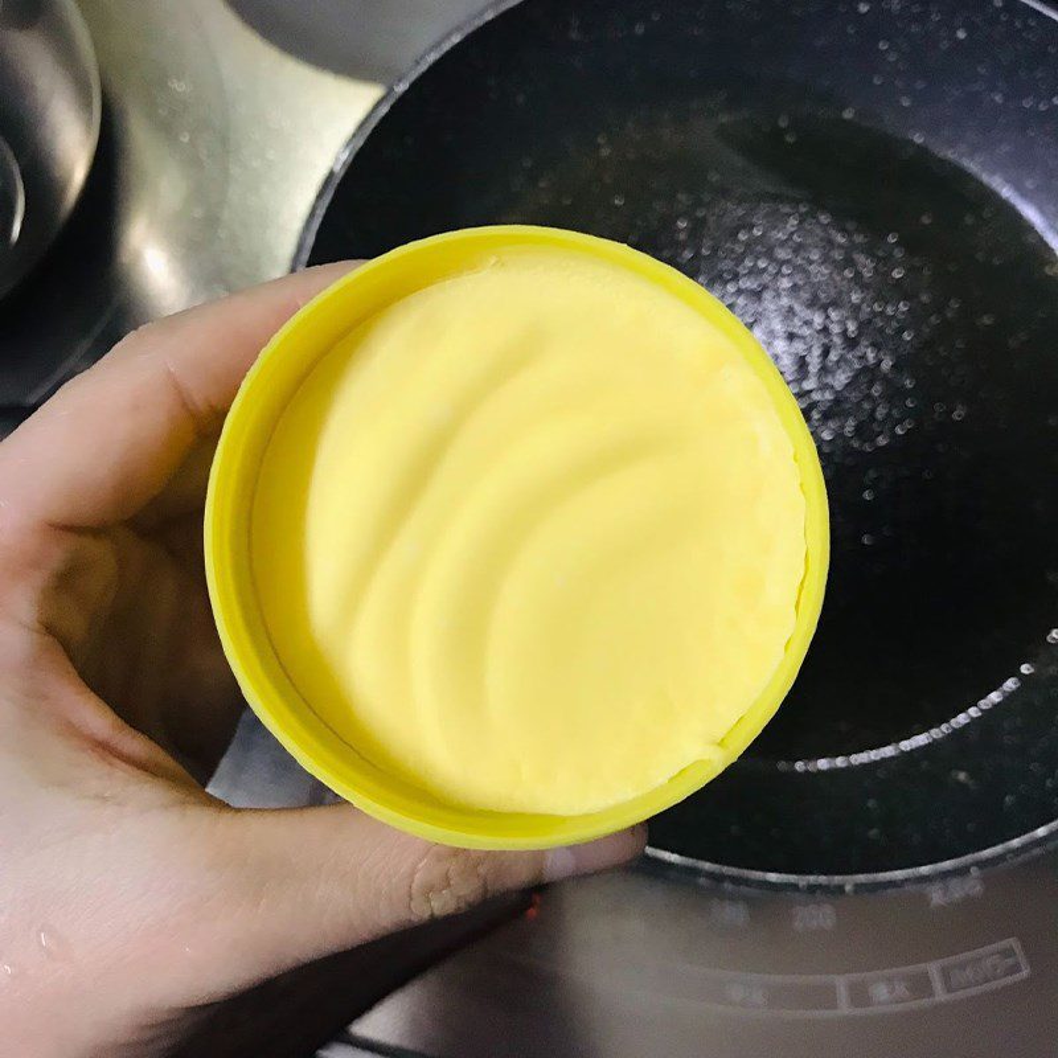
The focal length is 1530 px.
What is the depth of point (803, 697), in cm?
28.3
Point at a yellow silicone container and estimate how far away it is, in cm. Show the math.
Location: (242, 586)
Edges: (380, 258), (528, 845)
Size in pixels = sqrt((528 - 380)^2 + (845 - 258)^2) = 605 px
Physical size: about 7.8 cm
Depth = focal length * physical size / size in pixels = 1530 * 7.8 / 605 = 19.7 cm
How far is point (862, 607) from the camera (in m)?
0.284
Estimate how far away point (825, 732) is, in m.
0.284
